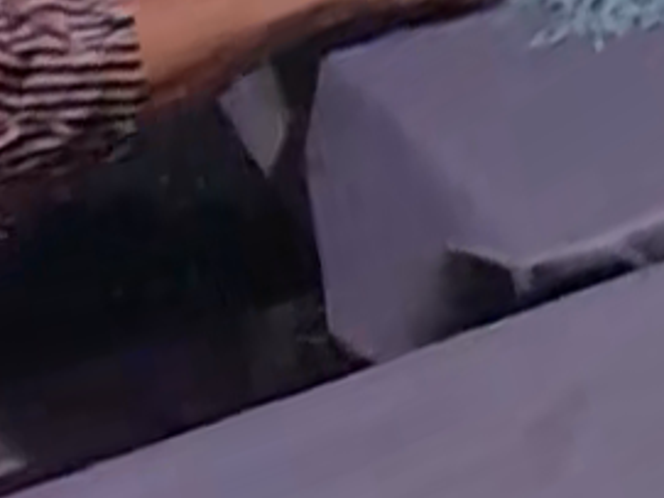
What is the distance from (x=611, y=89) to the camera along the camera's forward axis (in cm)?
82.7

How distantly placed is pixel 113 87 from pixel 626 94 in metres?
0.27

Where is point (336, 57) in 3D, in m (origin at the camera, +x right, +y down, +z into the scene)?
(0.002, -0.093, 0.791)

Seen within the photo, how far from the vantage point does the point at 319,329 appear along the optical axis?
957 millimetres

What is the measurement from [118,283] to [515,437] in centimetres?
35.5

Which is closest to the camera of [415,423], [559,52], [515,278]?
[415,423]

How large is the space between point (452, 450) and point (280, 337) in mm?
354

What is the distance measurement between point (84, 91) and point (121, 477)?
0.21 m

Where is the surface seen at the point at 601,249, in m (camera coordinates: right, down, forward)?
(0.112, 0.000, 0.678)

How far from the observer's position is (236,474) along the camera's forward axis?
590 millimetres

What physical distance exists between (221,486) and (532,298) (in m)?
0.17

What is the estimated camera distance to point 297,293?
3.097 ft

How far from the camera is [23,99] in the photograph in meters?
0.71

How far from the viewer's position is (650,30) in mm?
821

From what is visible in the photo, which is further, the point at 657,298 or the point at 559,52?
the point at 559,52

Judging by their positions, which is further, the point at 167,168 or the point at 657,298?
the point at 167,168

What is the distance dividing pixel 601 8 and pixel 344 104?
140 millimetres

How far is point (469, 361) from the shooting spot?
0.64 meters

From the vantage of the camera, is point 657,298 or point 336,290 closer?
point 657,298

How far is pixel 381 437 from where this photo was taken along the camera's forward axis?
60.9cm

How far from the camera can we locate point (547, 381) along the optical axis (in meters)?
0.64

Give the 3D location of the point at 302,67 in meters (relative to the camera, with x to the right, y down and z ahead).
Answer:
(-0.015, -0.092, 0.819)

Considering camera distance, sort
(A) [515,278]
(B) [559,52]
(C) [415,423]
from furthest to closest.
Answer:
(B) [559,52], (A) [515,278], (C) [415,423]
